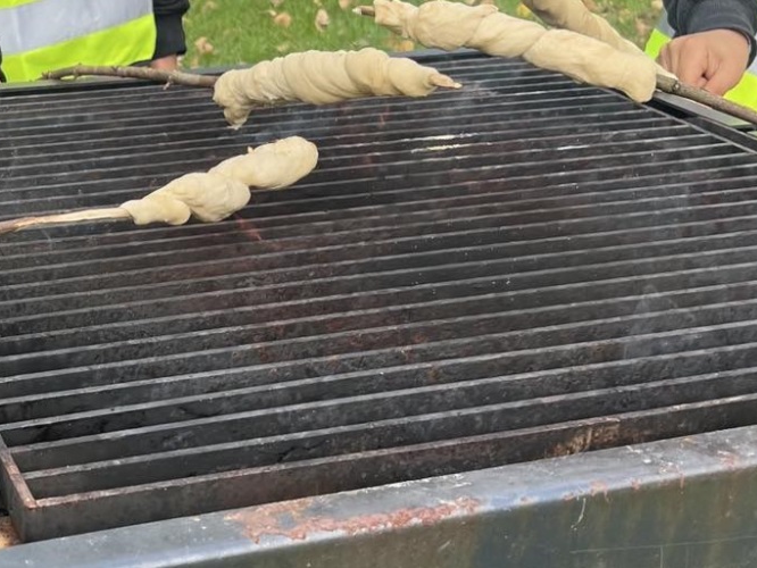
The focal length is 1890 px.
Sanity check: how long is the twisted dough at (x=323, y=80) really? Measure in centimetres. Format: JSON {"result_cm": 19}
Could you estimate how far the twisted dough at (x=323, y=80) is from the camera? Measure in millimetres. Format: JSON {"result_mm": 1493}
